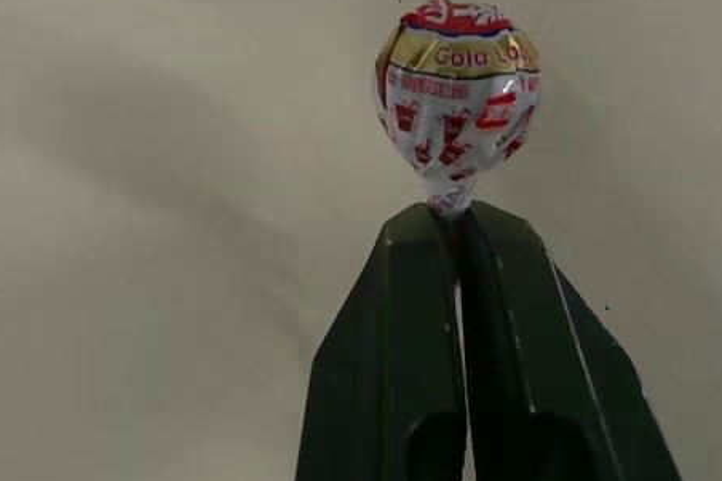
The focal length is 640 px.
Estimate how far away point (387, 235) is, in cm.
8.5
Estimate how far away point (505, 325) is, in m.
0.067
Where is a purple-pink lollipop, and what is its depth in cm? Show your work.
Pixel: (452, 104)
Endpoints: (389, 38), (515, 151)
Size in pixels = sqrt((515 - 389)^2 + (151 - 38)^2) = 169 px
Actual size ≈ 2.4 cm
Depth = focal length * actual size / size in pixels = 640 * 2.4 / 169 = 9.1 cm
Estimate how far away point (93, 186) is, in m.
0.116
